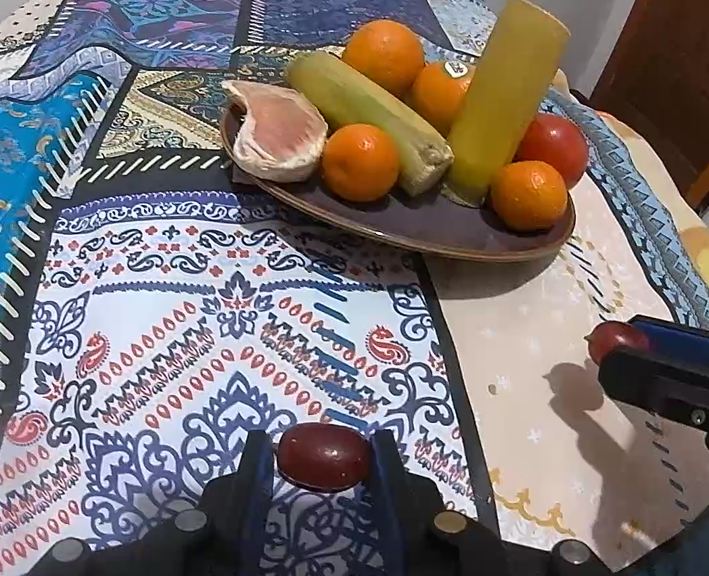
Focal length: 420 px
Which of the two, the dark red fruit located at (324, 456) or the patterned cloth located at (201, 333), is further from the camera?
Answer: The patterned cloth.
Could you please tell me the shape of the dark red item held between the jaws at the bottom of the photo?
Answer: It is a rounded oval.
Along the viewing direction, how far away is the surface at (43, 225)? Answer in inches.
Answer: 6.0 inches.
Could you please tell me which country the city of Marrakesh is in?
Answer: Marrakesh is in Morocco.
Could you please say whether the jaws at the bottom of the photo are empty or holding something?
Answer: They are holding a dark red, oval item.
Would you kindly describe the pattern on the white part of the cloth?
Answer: Blue and red ornamental motifs
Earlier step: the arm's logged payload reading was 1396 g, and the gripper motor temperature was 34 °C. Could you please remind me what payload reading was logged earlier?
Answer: The logged payload reading was 1396 g.
